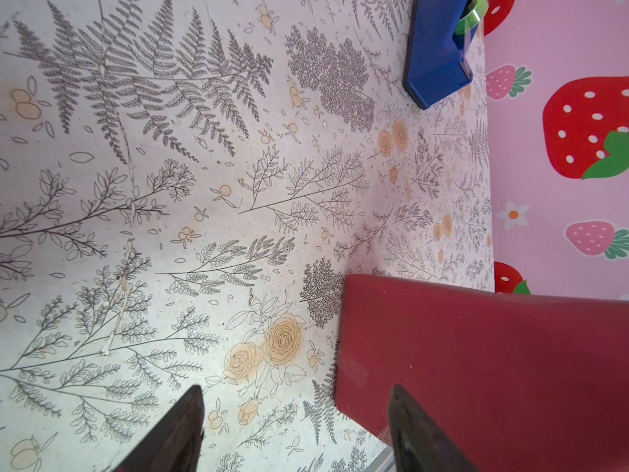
Calculate the distance from the surface at (x=352, y=21) to the surface at (x=132, y=159).
[a] 6.4 inches [b] 2.2 inches [c] 3.8 inches [d] 10.8 inches
d
Calculate the distance from the surface at (x=89, y=277) to the surface at (x=455, y=334).
[a] 29.2 inches [b] 16.4 inches [c] 9.2 inches [d] 52.0 inches
c
Calculate the distance from the surface at (x=376, y=433) to the surface at (x=120, y=170).
[a] 10.7 inches [b] 7.3 inches
a
Can you tell how far the surface at (x=89, y=277) is from the camera?
[a] 3.1 inches [b] 5.5 inches [c] 1.8 inches
b
Estimate depth: the surface at (x=132, y=159).
[a] 3.1 inches [b] 1.6 inches [c] 6.1 inches [d] 12.2 inches
c
The surface at (x=352, y=21) is how far from the camera?
[a] 12.0 inches [b] 24.4 inches
a
How far is the surface at (x=455, y=334) from me, looking through this camera?
[a] 7.5 inches [b] 3.4 inches
a
